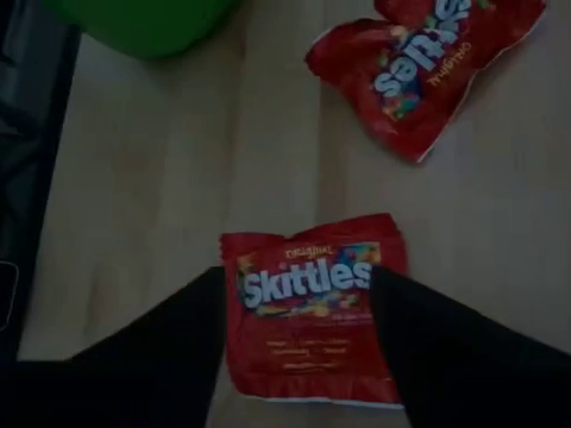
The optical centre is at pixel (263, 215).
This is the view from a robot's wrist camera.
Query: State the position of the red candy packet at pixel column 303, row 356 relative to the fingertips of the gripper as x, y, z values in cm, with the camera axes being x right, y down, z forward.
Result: (0.5, 3.8, 4.6)
